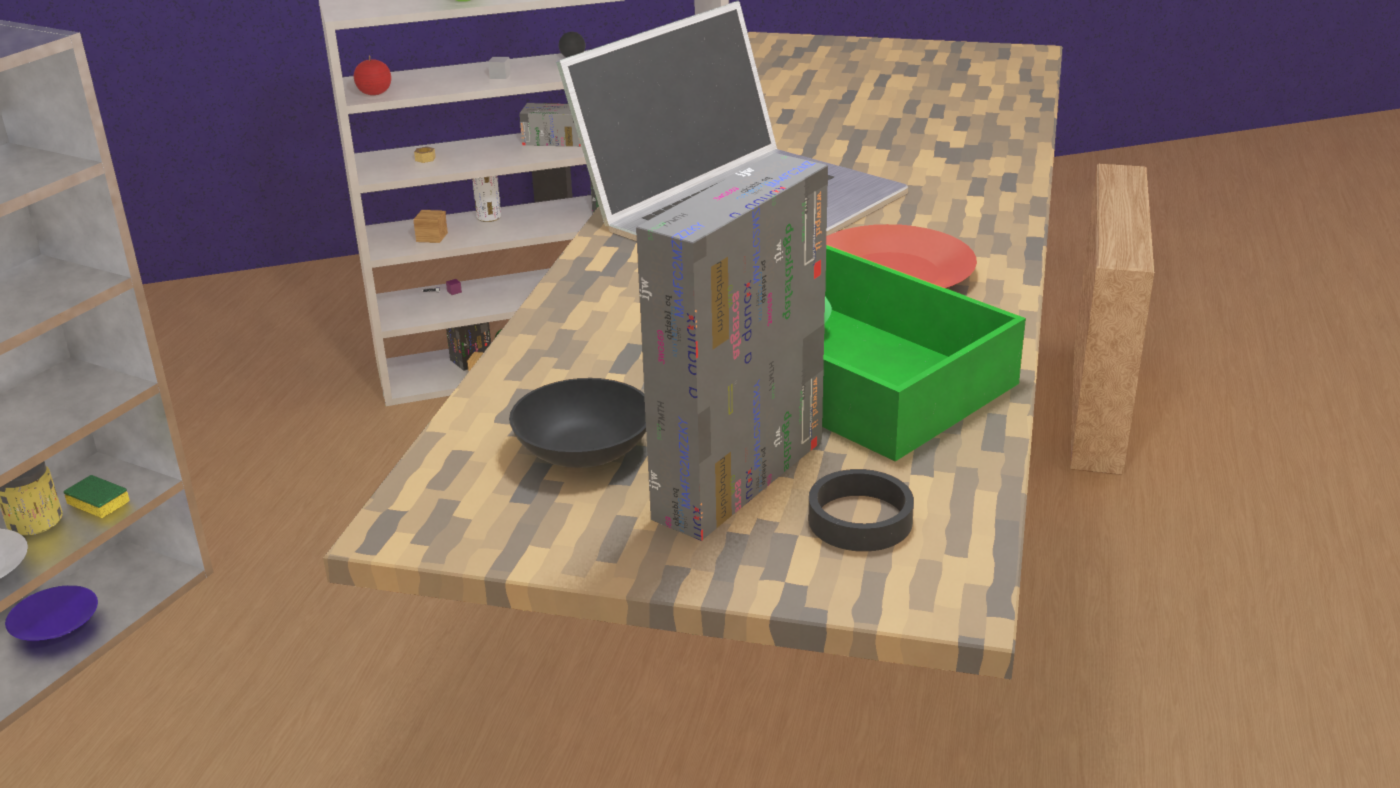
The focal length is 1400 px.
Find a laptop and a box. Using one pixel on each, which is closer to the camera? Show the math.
Laptop: at (685, 122), depth ≈ 186.4 cm
Box: at (732, 339), depth ≈ 115.1 cm
Compare the depths: 115.1 < 186.4
Answer: box
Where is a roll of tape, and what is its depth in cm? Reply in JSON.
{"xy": [860, 532], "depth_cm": 117.7}
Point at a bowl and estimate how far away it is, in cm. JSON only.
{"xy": [580, 421], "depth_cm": 136.8}
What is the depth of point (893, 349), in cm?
148.8
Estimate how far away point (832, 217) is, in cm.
177.5
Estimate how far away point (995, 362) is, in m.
1.375
